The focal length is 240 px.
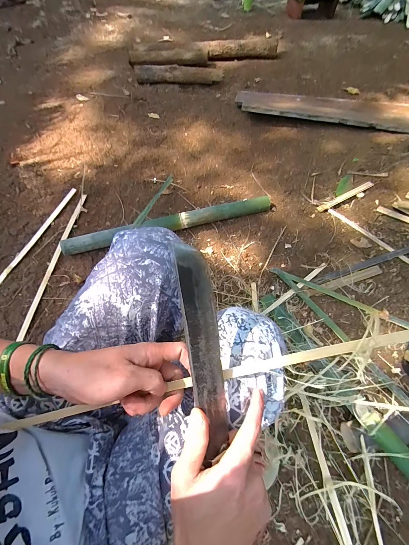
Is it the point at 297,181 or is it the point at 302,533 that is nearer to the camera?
the point at 302,533

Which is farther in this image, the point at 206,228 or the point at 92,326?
the point at 206,228

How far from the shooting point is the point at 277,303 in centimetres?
75.5

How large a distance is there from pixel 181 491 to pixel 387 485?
25.69 inches

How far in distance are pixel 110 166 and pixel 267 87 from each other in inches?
42.06

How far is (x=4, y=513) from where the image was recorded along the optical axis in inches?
9.95

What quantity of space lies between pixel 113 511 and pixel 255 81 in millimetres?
1905

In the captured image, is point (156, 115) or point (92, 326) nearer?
point (92, 326)

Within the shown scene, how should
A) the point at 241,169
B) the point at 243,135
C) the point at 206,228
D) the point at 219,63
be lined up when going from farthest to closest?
the point at 219,63
the point at 243,135
the point at 241,169
the point at 206,228

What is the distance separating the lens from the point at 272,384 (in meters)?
0.292

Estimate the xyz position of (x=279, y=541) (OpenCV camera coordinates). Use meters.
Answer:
(0.163, 0.584, 0.526)

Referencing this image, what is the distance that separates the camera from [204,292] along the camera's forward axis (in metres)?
0.240

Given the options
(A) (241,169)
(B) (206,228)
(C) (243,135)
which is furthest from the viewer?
(C) (243,135)

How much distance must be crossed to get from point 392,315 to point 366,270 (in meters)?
0.153

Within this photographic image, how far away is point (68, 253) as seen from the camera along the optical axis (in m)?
0.812

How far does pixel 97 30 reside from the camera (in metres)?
1.725

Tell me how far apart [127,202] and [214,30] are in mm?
1790

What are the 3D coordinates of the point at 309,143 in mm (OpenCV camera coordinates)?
(491, -605, 1138)

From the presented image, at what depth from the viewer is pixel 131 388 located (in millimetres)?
238

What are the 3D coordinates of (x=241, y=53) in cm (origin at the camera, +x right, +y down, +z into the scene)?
(23.3, -139.3, 154.3)

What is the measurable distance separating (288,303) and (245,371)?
0.552 m

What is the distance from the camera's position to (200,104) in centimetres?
127.4

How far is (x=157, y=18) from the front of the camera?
1783mm
